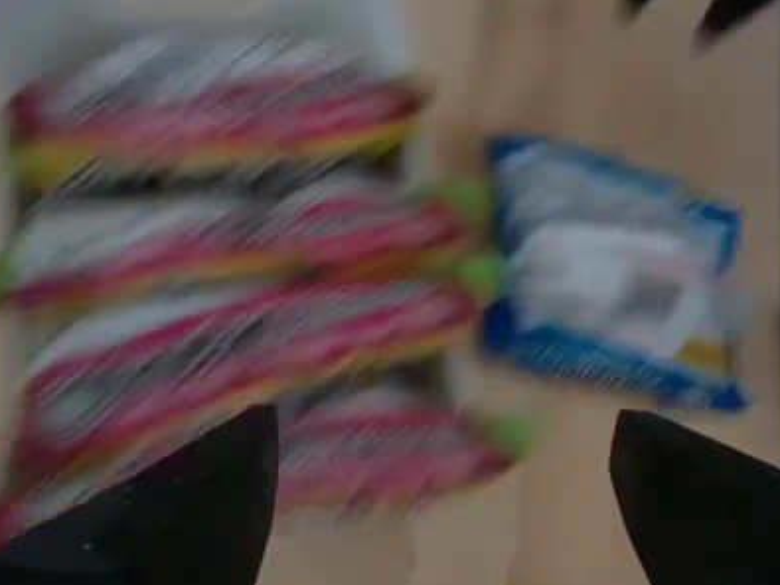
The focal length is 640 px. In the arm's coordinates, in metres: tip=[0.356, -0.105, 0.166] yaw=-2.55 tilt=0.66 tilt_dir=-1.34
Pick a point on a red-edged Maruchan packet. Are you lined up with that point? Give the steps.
Red-edged Maruchan packet: pixel (162, 362)
Going straight down, the gripper lands at: (369, 460)
Gap right in the image ≈ -0.055 m
Gap up in the image ≈ 0.025 m
Image right, in the arm's axes = (cos(yaw), sin(yaw)) = (cos(-2.55), sin(-2.55)) = (-0.830, -0.558)
Image up, in the arm's axes = (-sin(yaw), cos(yaw)) = (0.558, -0.830)
Move = gap right × image right + gap up × image up = -0.055 × (-0.830, -0.558) + 0.025 × (0.558, -0.830) = (0.060, 0.010) m
New position = tip + move = (0.356, -0.105) + (0.060, 0.010) = (0.416, -0.095) m
Distance to move = √(0.060² + 0.010²) = 0.061 m
Lined up (within 0.02 m)? 0.061 ≥ 0.02, so no
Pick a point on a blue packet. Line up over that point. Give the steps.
Blue packet: pixel (561, 184)
Going straight down, the gripper lands at: (369, 460)
Gap right in the image ≈ 0.110 m
Gap up in the image ≈ 0.136 m
Image right, in the arm's axes = (cos(yaw), sin(yaw)) = (cos(-2.55), sin(-2.55)) = (-0.830, -0.558)
Image up, in the arm's axes = (-sin(yaw), cos(yaw)) = (0.558, -0.830)
Move = gap right × image right + gap up × image up = 0.110 × (-0.830, -0.558) + 0.136 × (0.558, -0.830) = (-0.015, -0.174) m
New position = tip + move = (0.356, -0.105) + (-0.015, -0.174) = (0.341, -0.279) m
Distance to move = √((-0.015)² + (-0.174)²) = 0.175 m
Already lined up (within 0.02 m)? 0.175 ≥ 0.02, so no
